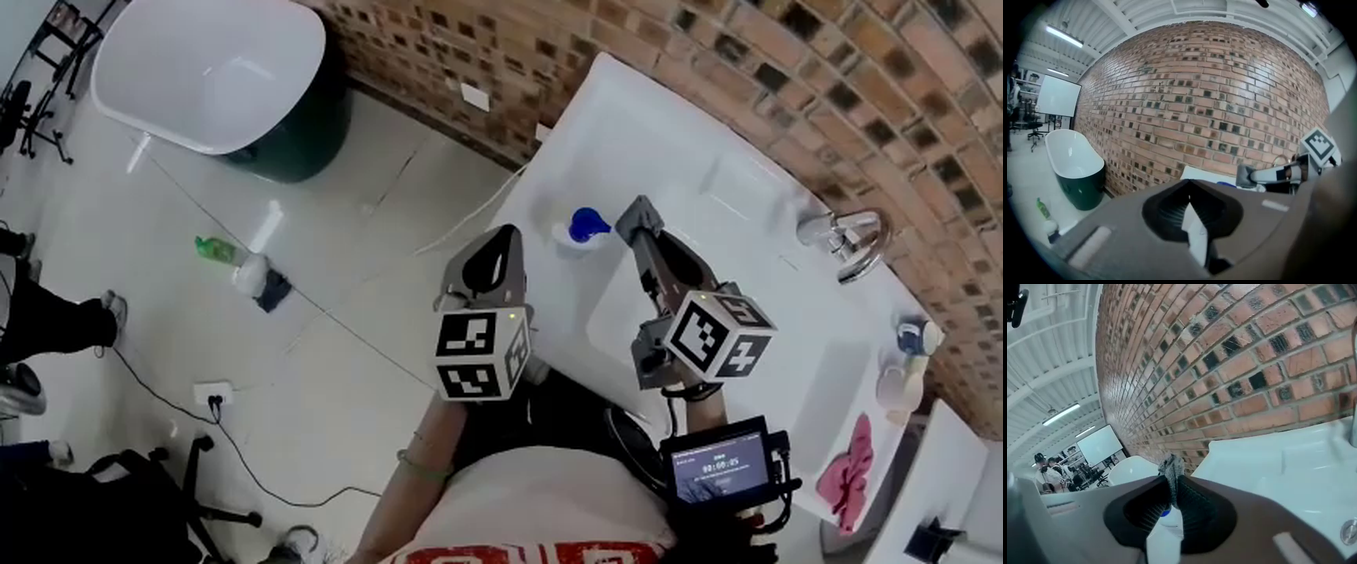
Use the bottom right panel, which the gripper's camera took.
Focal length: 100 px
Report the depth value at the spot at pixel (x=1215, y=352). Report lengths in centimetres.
26.9
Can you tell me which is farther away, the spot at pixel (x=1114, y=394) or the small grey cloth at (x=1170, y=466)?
spot at pixel (x=1114, y=394)
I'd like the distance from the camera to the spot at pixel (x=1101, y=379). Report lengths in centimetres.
130.1
